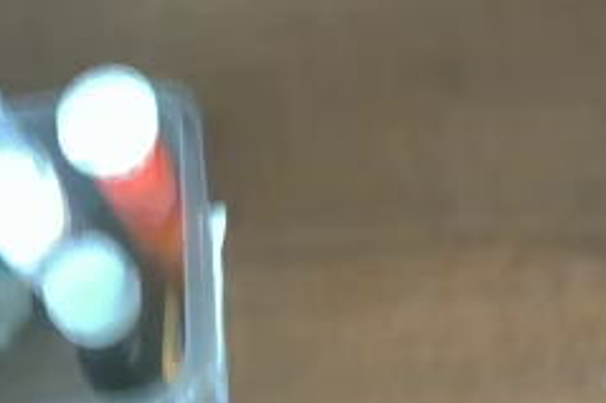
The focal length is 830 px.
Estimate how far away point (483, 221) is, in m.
0.405
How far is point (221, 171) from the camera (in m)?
0.432
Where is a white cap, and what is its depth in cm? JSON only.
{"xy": [107, 102], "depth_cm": 28.8}
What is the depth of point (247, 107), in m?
0.452
